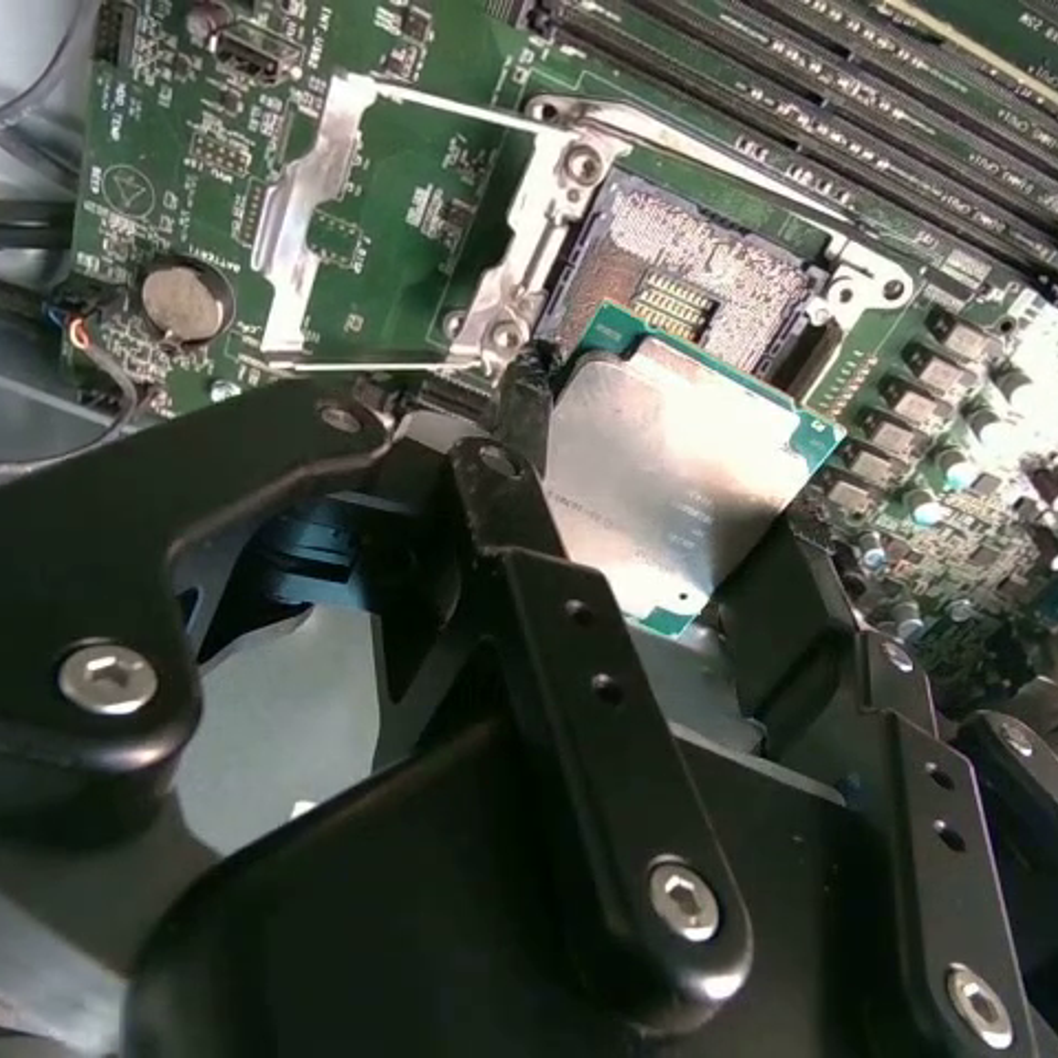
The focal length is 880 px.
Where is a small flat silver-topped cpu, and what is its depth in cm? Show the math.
Location: (684, 472)
Edge pixels: (551, 418), (760, 537)
Size in the image = sqrt((760 - 551)^2 + (537 - 418)^2) = 241 px
Physical size ≈ 4.2 cm
Depth = focal length * physical size / size in the image = 880 * 4.2 / 241 = 15.3 cm
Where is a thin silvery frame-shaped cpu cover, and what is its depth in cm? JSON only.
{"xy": [294, 228], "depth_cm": 21.2}
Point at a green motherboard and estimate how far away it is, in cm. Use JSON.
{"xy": [221, 155], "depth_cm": 20.3}
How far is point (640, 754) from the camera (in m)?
0.076
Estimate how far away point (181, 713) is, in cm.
6.4
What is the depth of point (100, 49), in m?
0.189
